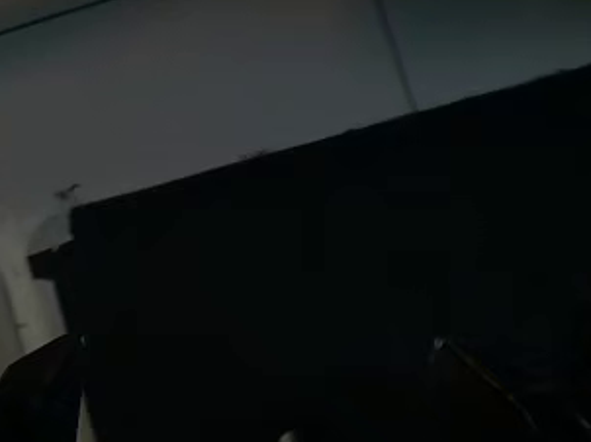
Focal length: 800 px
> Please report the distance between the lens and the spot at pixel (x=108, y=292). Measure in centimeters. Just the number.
53.8
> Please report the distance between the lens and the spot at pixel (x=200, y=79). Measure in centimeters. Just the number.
57.0
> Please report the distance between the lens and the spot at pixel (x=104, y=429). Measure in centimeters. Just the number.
52.1
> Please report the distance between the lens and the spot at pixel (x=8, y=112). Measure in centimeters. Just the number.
56.1
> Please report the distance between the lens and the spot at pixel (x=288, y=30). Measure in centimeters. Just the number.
57.8
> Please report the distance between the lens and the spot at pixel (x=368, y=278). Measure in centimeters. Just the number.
54.4
